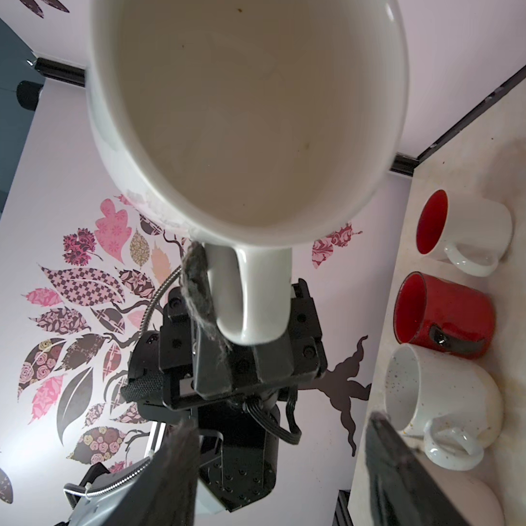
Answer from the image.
If the handle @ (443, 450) is the target, which direction of camera turn would correct the aim, left or right? Right.
If the image were flipped top to bottom before planning, on which side, right or left, would the mug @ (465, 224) appear? Right.
Which way should the camera turn, left or right, for the handle to leave the frame before whatever is at the centre of the current view does? Left.
